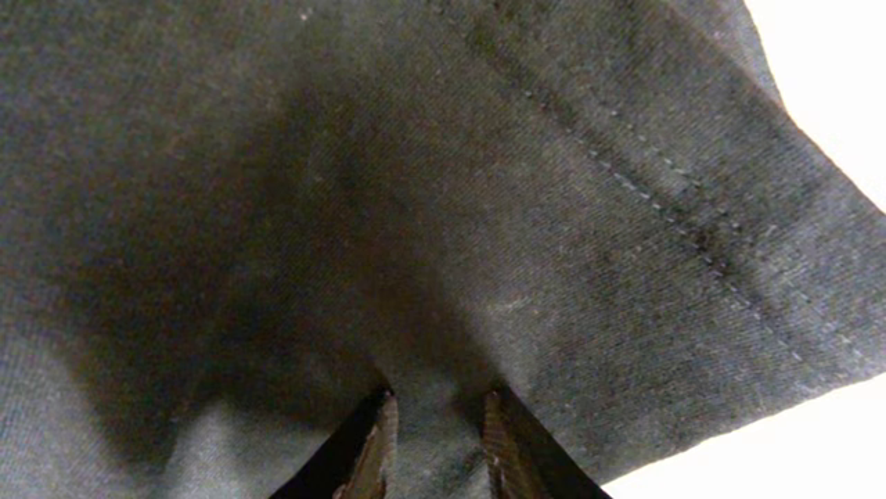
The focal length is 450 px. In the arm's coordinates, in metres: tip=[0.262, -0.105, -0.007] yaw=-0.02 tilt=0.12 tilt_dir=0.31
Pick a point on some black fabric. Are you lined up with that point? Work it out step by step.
Black fabric: pixel (440, 200)
Spot straight below the gripper: (438, 412)
Gap right in the image ≈ 0.000 m
Gap up in the image ≈ 0.046 m
Image right, in the arm's axes = (cos(yaw), sin(yaw)) = (cos(-0.02), sin(-0.02)) = (1.000, -0.020)
Image up, in the arm's axes = (-sin(yaw), cos(yaw)) = (0.020, 1.000)
Move = gap right × image right + gap up × image up = 0.000 × (1.000, -0.020) + 0.046 × (0.020, 1.000) = (0.001, 0.046) m
New position = tip + move = (0.262, -0.105) + (0.001, 0.046) = (0.263, -0.059) m
Distance to move = √(0.001² + 0.046²) = 0.046 m
Lined up (within 0.02 m)? 0.046 ≥ 0.02, so no
